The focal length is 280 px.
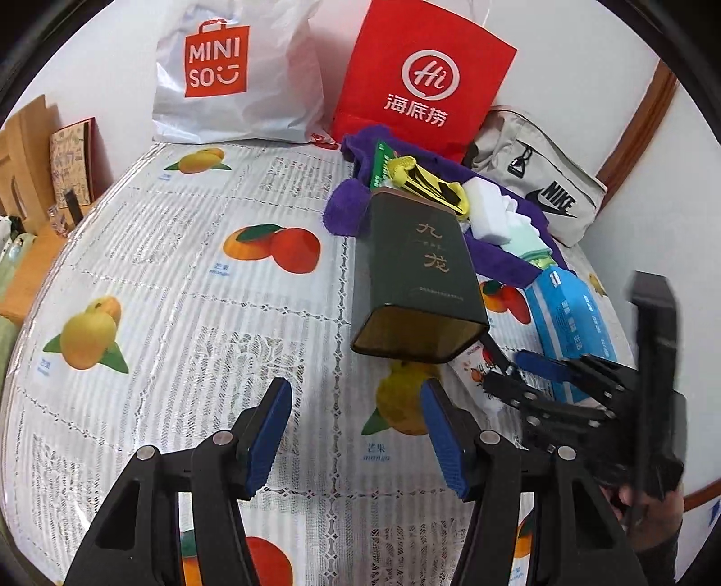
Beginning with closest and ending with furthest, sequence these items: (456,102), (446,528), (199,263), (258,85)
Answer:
(446,528) → (199,263) → (258,85) → (456,102)

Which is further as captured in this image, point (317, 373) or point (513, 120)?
point (513, 120)

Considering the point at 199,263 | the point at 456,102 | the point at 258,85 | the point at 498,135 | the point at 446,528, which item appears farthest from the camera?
the point at 498,135

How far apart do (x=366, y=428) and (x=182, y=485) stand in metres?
0.122

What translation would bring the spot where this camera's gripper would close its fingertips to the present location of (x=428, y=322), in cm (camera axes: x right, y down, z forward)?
(4.3, -2.9, 2.8)

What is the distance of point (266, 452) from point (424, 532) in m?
0.130

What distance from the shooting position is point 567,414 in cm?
12.7

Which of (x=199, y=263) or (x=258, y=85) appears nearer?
(x=199, y=263)

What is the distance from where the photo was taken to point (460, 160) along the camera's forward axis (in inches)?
15.85

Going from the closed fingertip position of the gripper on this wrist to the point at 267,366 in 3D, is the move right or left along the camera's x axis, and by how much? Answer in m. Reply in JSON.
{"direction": "left", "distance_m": 0.056}

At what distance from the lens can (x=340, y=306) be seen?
0.210m

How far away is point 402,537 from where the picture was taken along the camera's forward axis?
0.128 metres

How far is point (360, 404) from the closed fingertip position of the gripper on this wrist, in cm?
4.9

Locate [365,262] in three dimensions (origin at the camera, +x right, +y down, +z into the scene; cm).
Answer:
(0.6, -3.4, 18.4)

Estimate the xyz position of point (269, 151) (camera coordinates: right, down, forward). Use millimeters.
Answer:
(-116, -217, 312)

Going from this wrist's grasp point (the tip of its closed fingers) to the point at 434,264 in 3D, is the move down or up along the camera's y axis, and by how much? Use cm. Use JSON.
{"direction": "up", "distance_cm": 6.6}

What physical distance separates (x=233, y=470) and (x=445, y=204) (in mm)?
300

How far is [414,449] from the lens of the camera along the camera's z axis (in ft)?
0.539

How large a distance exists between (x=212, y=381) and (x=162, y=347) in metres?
0.044

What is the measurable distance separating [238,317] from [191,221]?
11.7 cm

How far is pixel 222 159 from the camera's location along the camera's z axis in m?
0.276

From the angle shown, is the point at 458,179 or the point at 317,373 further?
the point at 458,179

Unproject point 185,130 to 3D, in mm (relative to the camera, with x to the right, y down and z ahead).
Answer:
(-233, -250, 263)

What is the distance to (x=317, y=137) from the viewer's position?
352 millimetres

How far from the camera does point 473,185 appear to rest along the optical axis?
0.298 m

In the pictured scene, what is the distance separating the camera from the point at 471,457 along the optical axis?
6.9 cm

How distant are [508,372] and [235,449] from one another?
0.228m
